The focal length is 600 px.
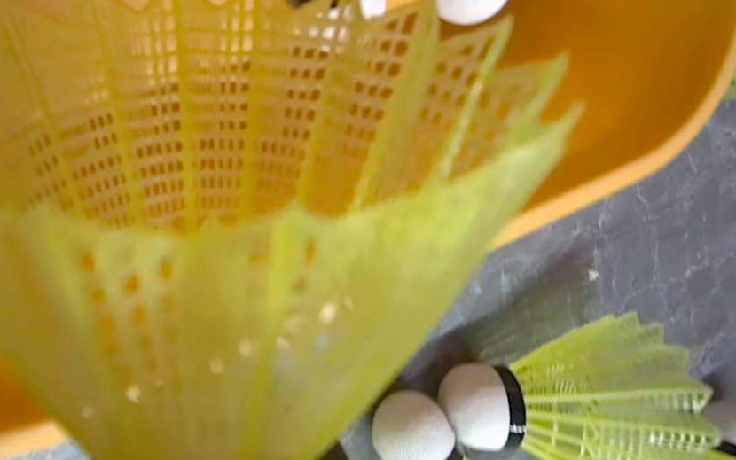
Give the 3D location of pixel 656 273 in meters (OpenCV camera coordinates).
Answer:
(0.119, 0.014, 0.307)

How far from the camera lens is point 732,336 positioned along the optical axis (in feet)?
1.149

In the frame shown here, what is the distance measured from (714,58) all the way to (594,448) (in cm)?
12.6

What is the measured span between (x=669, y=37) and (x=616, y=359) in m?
0.109

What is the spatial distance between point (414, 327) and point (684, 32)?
157 millimetres

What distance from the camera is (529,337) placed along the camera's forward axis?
10.77 inches

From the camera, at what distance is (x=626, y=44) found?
0.656 ft

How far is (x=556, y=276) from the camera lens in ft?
0.899

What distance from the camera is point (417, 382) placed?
24.6cm

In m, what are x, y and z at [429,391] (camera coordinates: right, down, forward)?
(0.019, 0.055, 0.251)

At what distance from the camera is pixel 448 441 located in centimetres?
22.6

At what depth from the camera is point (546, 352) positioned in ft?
0.838

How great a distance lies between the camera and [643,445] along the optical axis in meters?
0.240

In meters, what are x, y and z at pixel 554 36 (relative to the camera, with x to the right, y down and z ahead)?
(0.060, -0.062, 0.216)

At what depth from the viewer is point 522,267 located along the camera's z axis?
26.2 cm

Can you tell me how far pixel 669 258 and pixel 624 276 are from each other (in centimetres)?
2.7

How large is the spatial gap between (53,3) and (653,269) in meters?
0.270
